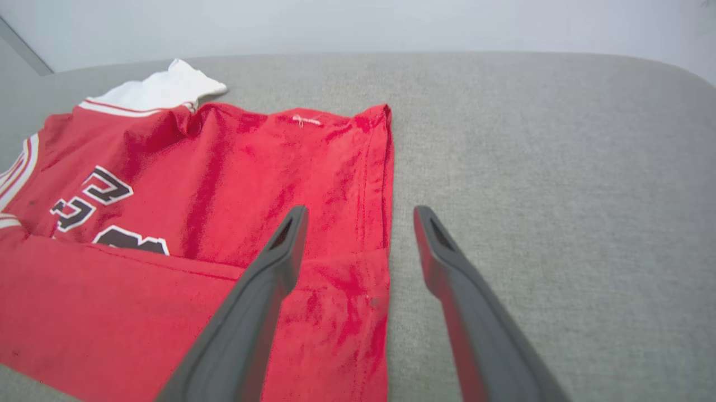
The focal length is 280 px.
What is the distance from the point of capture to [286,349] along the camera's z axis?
148 millimetres

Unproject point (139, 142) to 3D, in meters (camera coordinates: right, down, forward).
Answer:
(-0.194, -0.050, 0.239)

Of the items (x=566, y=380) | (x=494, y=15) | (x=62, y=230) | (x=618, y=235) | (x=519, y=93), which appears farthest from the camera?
(x=494, y=15)

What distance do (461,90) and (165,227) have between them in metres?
0.290

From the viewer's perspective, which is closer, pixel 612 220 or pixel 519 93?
pixel 612 220

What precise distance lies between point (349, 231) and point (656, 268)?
18.9 centimetres

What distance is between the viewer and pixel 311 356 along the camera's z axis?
0.146m

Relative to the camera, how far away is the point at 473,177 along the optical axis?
8.02 inches

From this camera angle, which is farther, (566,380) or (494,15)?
(494,15)

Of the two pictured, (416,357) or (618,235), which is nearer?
(416,357)

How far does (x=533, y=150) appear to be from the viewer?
0.216 metres

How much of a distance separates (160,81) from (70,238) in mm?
242

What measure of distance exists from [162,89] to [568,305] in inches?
17.68

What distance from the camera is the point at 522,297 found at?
0.503 feet

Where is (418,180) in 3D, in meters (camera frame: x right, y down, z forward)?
(0.046, -0.013, 0.205)

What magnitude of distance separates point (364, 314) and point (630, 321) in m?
0.145

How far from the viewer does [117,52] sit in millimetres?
614

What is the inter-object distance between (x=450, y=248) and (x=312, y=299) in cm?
10.1

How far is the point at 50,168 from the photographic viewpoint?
253 mm

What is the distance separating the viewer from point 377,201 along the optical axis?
0.627 ft

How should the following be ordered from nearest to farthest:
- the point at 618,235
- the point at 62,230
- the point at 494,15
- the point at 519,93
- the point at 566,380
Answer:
the point at 566,380, the point at 618,235, the point at 62,230, the point at 519,93, the point at 494,15

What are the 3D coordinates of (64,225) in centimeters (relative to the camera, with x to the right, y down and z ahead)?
(-22.3, 2.1, 19.9)

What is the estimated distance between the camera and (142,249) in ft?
0.615
